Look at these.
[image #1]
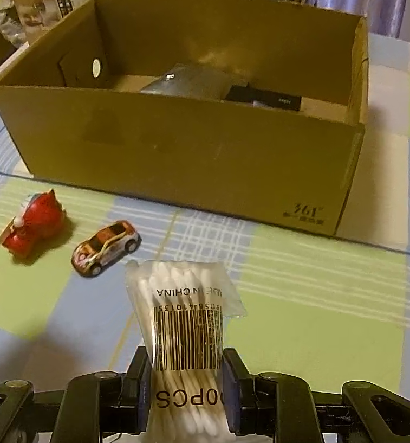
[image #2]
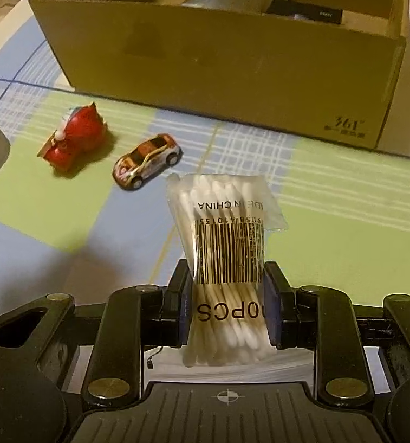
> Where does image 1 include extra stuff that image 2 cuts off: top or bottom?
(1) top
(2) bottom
1
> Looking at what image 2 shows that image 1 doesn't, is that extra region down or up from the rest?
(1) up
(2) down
2
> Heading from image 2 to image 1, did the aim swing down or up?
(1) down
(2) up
2
